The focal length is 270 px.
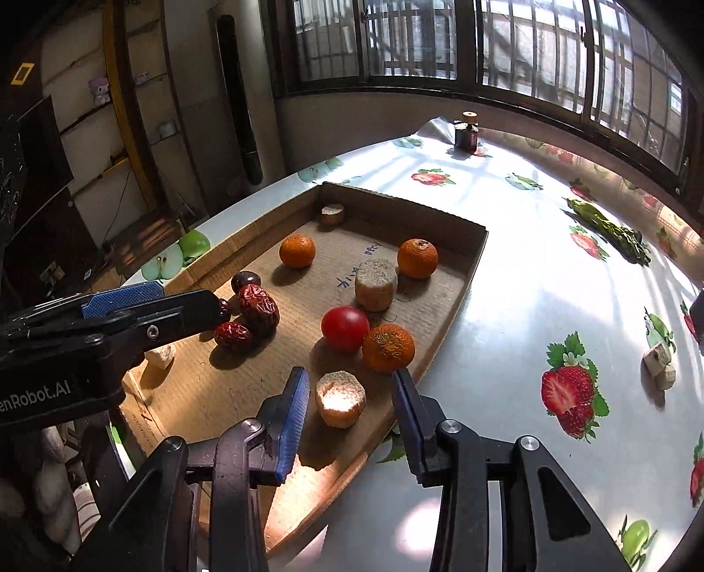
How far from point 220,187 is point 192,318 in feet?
6.741

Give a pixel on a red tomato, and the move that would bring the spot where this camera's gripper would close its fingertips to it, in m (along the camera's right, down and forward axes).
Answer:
[344,328], offset (-0.003, -0.021, 0.040)

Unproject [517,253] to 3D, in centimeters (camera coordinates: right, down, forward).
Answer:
(18.5, -5.6, 25.0)

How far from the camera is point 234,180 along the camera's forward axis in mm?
1765

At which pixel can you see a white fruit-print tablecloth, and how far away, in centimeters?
(528, 308), 19.9 centimeters

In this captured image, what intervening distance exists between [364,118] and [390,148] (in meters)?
1.102

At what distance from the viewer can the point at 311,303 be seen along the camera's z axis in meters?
0.217

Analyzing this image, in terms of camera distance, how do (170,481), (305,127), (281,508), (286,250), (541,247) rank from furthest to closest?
(305,127)
(541,247)
(286,250)
(281,508)
(170,481)

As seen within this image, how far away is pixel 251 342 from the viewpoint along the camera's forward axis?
0.189m

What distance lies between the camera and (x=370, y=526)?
0.357 ft

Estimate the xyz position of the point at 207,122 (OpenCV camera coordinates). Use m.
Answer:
(-0.955, -1.236, 1.354)

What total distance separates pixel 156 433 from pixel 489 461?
0.650 ft

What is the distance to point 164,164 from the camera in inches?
52.81

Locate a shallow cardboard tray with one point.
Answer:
(473, 259)

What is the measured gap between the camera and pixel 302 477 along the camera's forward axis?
0.422ft

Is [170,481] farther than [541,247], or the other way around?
[541,247]

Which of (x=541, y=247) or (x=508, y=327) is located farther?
(x=541, y=247)

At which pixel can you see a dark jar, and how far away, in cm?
[465,134], 48.7 cm

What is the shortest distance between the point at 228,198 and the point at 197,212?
0.886ft

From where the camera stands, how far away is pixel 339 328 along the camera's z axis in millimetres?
170

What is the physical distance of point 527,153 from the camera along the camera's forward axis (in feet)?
1.529
